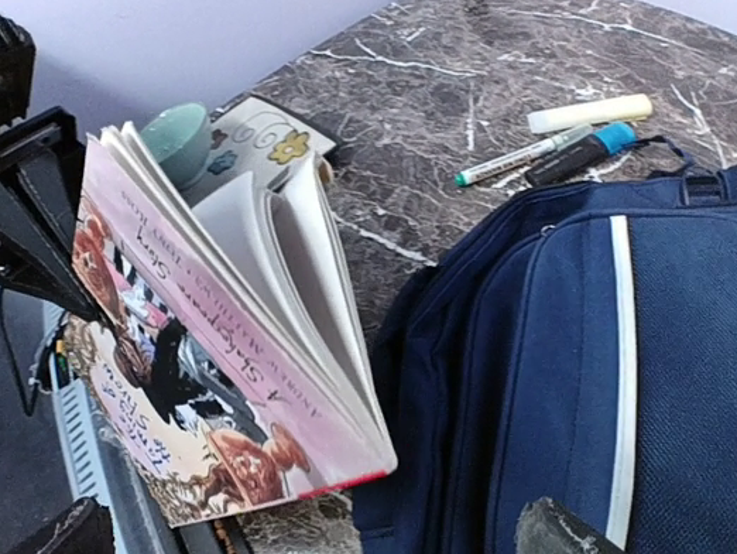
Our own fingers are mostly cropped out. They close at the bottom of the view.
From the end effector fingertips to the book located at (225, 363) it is 7.0 cm.
